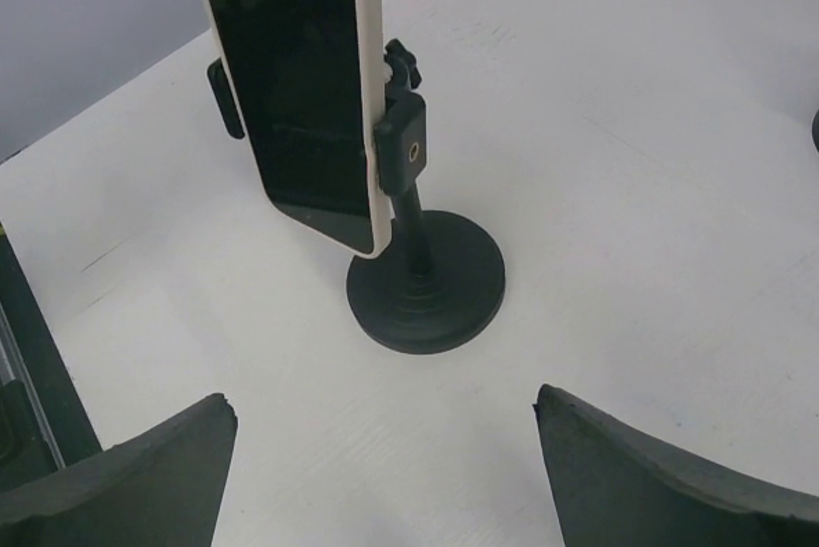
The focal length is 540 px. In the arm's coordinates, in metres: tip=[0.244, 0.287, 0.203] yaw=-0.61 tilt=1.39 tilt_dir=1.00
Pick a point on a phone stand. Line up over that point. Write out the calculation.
Phone stand: pixel (433, 290)
Going straight down, the gripper lands at: (453, 524)
Gap right in the picture: about -0.003 m
Gap up in the picture: about 0.148 m
Picture right, in the arm's axes = (cos(yaw), sin(yaw)) = (cos(-0.61), sin(-0.61)) = (0.820, -0.573)
Picture up, in the arm's axes = (-sin(yaw), cos(yaw)) = (0.573, 0.820)
Move = gap right * picture right + gap up * picture up = -0.003 * (0.820, -0.573) + 0.148 * (0.573, 0.820) = (0.082, 0.123) m
New position = tip + move = (0.244, 0.287) + (0.082, 0.123) = (0.326, 0.410) m
Length of the move = sqrt(0.082^2 + 0.123^2) = 0.148 m
Lined up before moving (within 0.02 m)? 0.148 >= 0.02, so no
